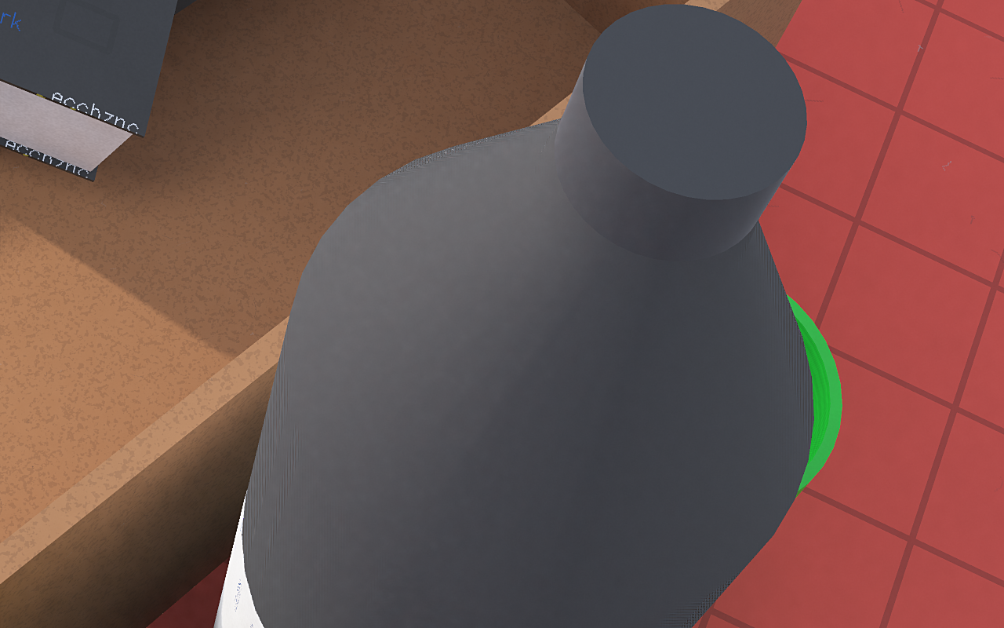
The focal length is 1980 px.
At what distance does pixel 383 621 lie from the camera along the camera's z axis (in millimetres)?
321

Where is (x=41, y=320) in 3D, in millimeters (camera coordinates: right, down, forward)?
(-130, 2, 559)

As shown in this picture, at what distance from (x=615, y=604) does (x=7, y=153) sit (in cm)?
33.7

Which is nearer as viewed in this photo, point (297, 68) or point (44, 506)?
point (44, 506)

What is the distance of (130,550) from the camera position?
0.46 m

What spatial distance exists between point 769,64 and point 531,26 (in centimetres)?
38.9

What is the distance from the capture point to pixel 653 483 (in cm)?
28.9

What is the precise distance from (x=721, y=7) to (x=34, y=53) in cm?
17.4

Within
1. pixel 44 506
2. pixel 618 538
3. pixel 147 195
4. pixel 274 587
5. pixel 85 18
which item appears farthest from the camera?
pixel 147 195

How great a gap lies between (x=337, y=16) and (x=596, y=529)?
36.6 centimetres

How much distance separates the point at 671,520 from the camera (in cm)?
29.5

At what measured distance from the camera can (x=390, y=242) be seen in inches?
11.83

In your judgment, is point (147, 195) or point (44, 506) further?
point (147, 195)

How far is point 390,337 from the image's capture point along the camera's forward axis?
293 millimetres

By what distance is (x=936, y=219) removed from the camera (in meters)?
0.64

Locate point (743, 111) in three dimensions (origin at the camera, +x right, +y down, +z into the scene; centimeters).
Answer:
(3.1, -2.6, 25.5)

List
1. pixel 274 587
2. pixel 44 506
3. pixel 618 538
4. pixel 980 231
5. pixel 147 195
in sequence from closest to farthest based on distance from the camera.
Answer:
pixel 618 538 → pixel 274 587 → pixel 44 506 → pixel 147 195 → pixel 980 231

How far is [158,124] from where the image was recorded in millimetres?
597

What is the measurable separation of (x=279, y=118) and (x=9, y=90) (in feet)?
0.49

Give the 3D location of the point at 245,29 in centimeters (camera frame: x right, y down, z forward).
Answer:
(-8.0, -8.9, 61.9)

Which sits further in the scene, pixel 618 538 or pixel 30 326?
pixel 30 326

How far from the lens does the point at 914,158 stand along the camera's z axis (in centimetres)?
65.4

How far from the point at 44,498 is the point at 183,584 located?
0.152ft
